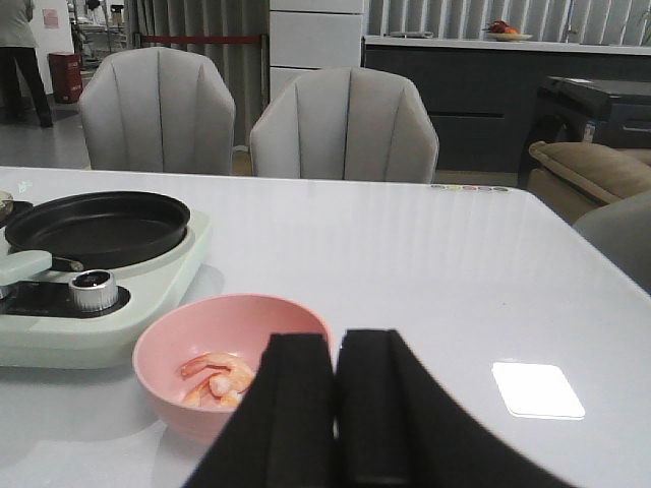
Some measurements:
Question: Report the depth value at the point at 419,174.
[a] 87cm [b] 125cm [c] 43cm [d] 61cm
Answer: b

Question: Taking the point at 648,259 as the closer one, how much farther is the point at 215,158?
[a] 482cm [b] 227cm [c] 1023cm [d] 107cm
Answer: d

Question: How much further away from here is the point at 545,287 than the point at 409,431?
[a] 49cm [b] 25cm
Answer: a

Question: Is the point at 232,125 less than 220cm out from the lens?
[a] No [b] Yes
Answer: b

